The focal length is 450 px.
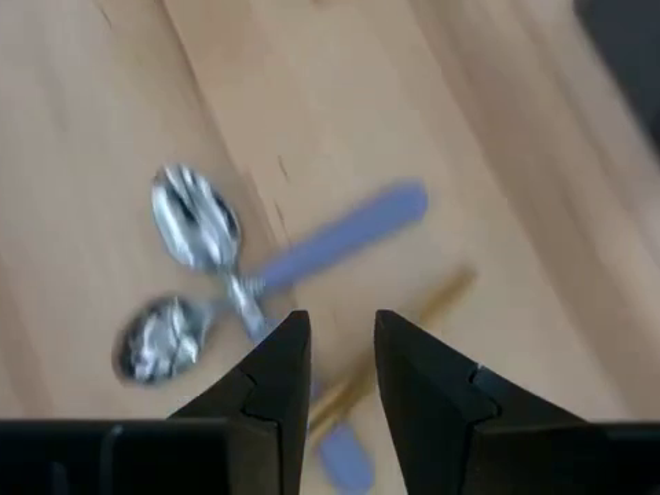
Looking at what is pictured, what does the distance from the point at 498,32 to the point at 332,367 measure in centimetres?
18.5

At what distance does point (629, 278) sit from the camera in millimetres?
211

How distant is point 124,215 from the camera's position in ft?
0.699

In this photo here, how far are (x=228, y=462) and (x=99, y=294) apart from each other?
0.656 ft

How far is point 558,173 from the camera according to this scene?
21.8cm

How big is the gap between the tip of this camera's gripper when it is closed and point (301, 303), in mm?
100

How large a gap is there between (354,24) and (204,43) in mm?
78

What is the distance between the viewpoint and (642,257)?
0.699 feet

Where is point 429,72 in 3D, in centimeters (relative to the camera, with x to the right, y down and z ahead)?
(4.9, -8.7, 22.6)

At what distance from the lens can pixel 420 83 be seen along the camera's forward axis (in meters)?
0.225

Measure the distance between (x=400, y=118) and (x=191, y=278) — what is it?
12.7 cm

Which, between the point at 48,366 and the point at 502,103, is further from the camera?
the point at 502,103

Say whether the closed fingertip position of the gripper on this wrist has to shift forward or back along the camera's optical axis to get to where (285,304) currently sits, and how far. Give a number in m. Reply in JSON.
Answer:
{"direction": "forward", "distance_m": 0.098}

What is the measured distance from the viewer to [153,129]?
220mm

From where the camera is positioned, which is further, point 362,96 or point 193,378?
point 362,96

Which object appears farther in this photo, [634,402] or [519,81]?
[519,81]

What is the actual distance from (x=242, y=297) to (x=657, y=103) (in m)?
0.206

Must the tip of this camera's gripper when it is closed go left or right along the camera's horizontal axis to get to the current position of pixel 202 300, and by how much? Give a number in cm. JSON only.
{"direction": "left", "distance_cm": 6.4}

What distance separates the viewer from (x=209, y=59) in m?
0.226

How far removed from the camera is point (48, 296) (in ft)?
0.678

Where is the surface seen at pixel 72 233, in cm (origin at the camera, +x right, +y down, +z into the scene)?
(-12.6, -0.7, 21.1)

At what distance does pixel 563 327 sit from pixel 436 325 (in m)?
0.057

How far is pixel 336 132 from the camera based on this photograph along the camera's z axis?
0.723ft

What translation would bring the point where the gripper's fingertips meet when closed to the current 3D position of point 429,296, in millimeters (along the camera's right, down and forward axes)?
(41, 3, 99)

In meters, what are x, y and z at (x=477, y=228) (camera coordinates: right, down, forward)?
(0.069, -0.009, 0.214)
